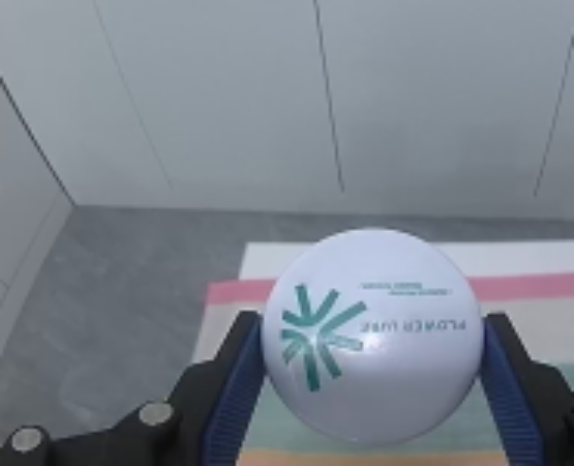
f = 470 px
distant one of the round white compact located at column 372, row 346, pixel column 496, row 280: pixel column 496, row 280
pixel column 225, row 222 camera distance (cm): 124.2
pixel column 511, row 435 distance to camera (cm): 7.8
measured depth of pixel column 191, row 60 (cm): 90.2
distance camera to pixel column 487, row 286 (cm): 48.1
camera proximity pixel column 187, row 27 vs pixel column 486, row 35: pixel column 486, row 35
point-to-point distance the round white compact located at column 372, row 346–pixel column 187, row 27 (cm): 88.0
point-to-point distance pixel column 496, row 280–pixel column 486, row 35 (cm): 48.0
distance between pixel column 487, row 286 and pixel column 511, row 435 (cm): 44.1
